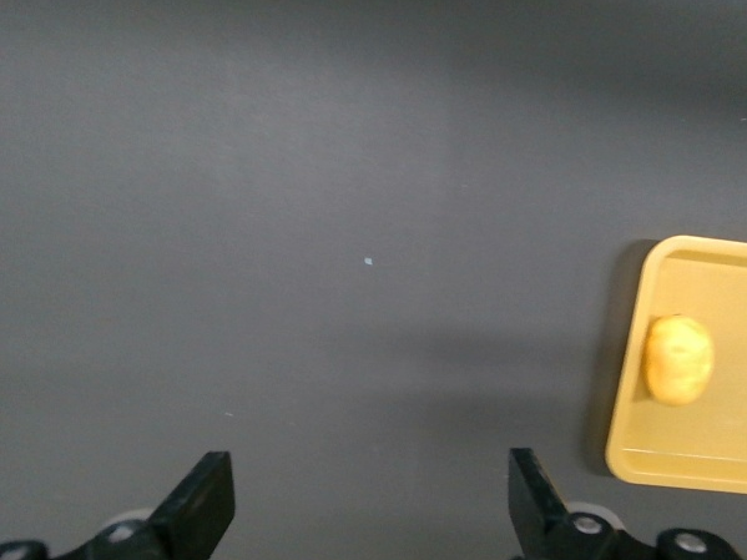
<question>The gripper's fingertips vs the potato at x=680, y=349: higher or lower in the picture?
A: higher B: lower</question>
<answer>B: lower</answer>
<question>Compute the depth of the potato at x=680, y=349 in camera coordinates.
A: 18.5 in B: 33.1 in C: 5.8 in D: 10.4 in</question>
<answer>A: 18.5 in</answer>
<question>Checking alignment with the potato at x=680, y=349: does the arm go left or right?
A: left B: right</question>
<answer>B: right</answer>
